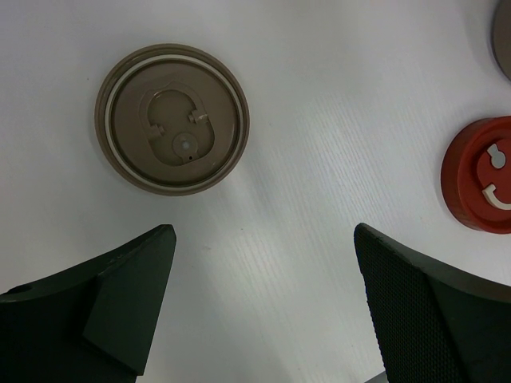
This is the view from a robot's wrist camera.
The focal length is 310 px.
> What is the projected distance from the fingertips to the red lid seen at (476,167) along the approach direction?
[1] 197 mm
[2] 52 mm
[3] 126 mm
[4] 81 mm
[3]
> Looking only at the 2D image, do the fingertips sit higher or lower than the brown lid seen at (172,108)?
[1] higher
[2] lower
[2]
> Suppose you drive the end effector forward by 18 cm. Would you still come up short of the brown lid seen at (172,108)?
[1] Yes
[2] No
[2]
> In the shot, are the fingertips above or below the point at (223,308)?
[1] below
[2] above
[2]
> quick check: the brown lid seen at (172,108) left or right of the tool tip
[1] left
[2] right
[1]
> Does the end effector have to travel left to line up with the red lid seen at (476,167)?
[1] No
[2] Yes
[1]
